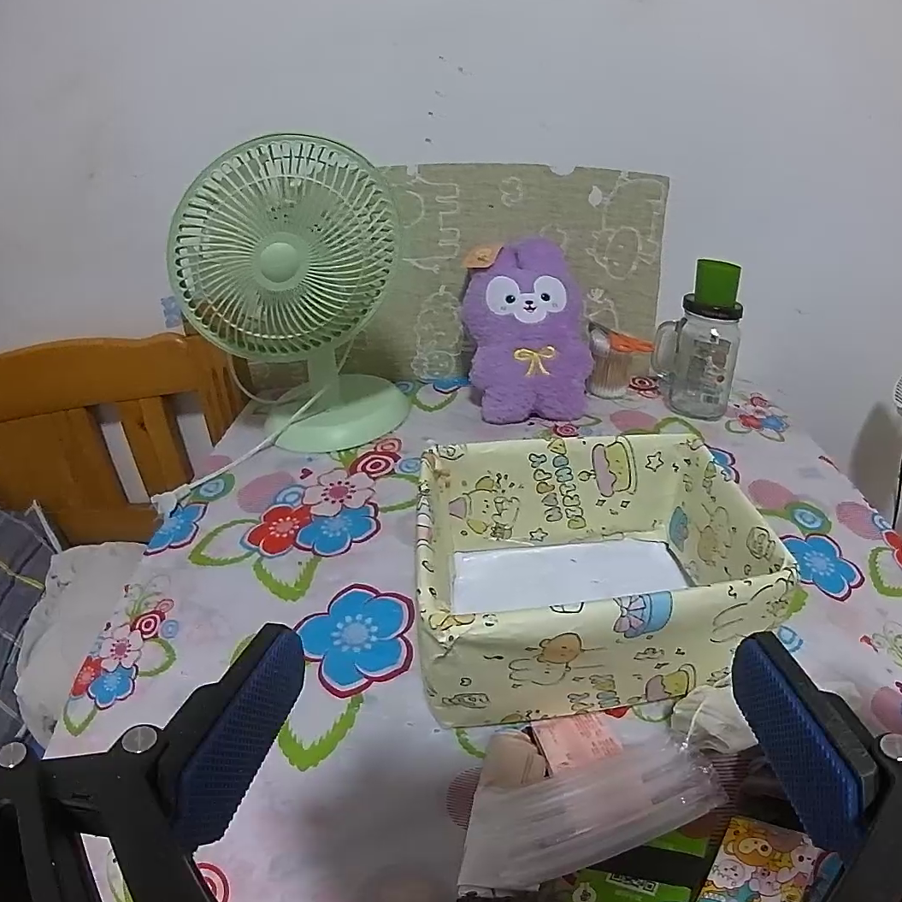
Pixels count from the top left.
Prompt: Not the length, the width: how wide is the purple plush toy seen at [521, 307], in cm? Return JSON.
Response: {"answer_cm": 12.5}

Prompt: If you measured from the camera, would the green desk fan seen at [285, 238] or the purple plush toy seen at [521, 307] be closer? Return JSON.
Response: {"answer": "green desk fan"}

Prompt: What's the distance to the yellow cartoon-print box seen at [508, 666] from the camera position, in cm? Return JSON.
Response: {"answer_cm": 23.6}

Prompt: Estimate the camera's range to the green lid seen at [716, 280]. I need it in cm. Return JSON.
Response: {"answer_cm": 53.1}

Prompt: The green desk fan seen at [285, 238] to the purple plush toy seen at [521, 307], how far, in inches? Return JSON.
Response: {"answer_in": 10.8}

